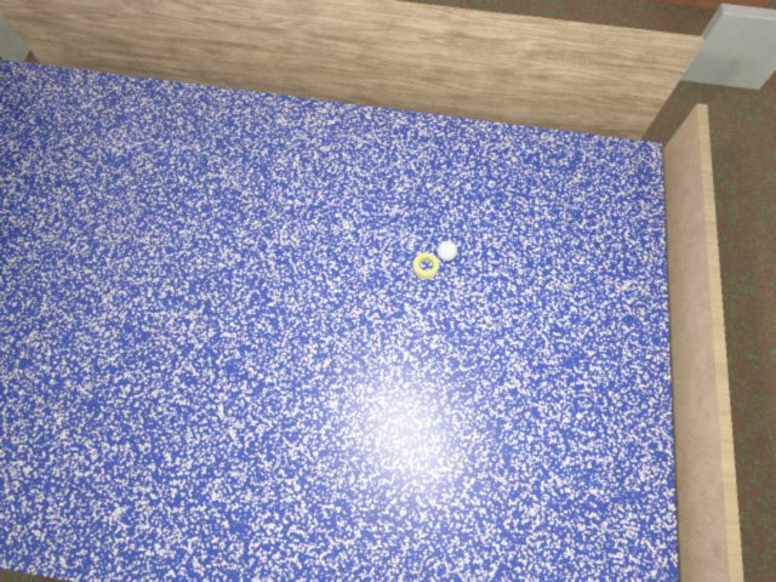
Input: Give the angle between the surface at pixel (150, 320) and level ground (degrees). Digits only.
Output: 0
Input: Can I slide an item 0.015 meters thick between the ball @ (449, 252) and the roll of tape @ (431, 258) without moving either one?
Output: No
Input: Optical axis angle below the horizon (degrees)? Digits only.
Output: 68
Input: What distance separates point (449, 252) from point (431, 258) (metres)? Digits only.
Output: 0.040
